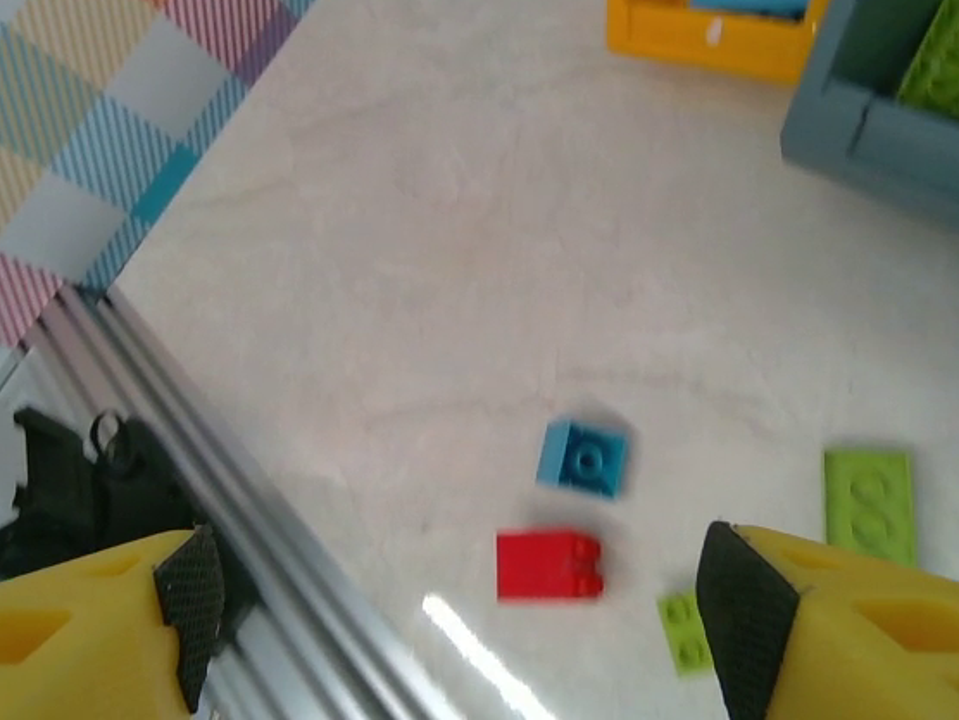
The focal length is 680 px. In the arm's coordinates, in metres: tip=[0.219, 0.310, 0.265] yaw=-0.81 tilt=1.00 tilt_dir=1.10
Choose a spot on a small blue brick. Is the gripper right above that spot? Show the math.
Small blue brick: at (583, 456)
Where the gripper would land: (721, 614)
Offset right in the image ≈ -0.051 m
Offset up in the image ≈ 0.072 m
Image right, in the arm's axes = (cos(yaw), sin(yaw)) = (cos(-0.81), sin(-0.81)) = (0.689, -0.724)
Image up, in the arm's axes = (-sin(yaw), cos(yaw)) = (0.724, 0.689)
Move = offset right · image right + offset up · image up = -0.051 · (0.689, -0.724) + 0.072 · (0.724, 0.689) = (0.017, 0.087) m
Goal = tip + move = (0.219, 0.310) + (0.017, 0.087) = (0.236, 0.397) m
Length of the move = √(0.017² + 0.087²) = 0.089 m
Lined up (within 0.02 m)? 0.089 ≥ 0.02, so no
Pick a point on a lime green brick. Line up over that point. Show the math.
Lime green brick: at (866, 482)
Where the gripper would land: (721, 614)
Offset right in the image ≈ 0.067 m
Offset up in the image ≈ 0.047 m
Image right, in the arm's axes = (cos(yaw), sin(yaw)) = (cos(-0.81), sin(-0.81)) = (0.689, -0.724)
Image up, in the arm's axes = (-sin(yaw), cos(yaw)) = (0.724, 0.689)
Move = offset right · image right + offset up · image up = 0.067 · (0.689, -0.724) + 0.047 · (0.724, 0.689) = (0.080, -0.016) m
Goal = tip + move = (0.219, 0.310) + (0.080, -0.016) = (0.299, 0.294) m
Length of the move = √(0.080² + (-0.016)²) = 0.082 m
Lined up before moving (within 0.02 m)? 0.082 ≥ 0.02, so no
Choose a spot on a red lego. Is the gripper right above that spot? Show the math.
Red lego: at (542, 563)
Where the gripper would land: (721, 614)
Offset right in the image ≈ -0.071 m
Offset up in the image ≈ 0.022 m
Image right, in the arm's axes = (cos(yaw), sin(yaw)) = (cos(-0.81), sin(-0.81)) = (0.689, -0.724)
Image up, in the arm's axes = (-sin(yaw), cos(yaw)) = (0.724, 0.689)
Move = offset right · image right + offset up · image up = -0.071 · (0.689, -0.724) + 0.022 · (0.724, 0.689) = (-0.033, 0.067) m
Goal = tip + move = (0.219, 0.310) + (-0.033, 0.067) = (0.186, 0.377) m
Length of the move = √((-0.033)² + 0.067²) = 0.075 m
Lined up (within 0.02 m)? 0.075 ≥ 0.02, so no
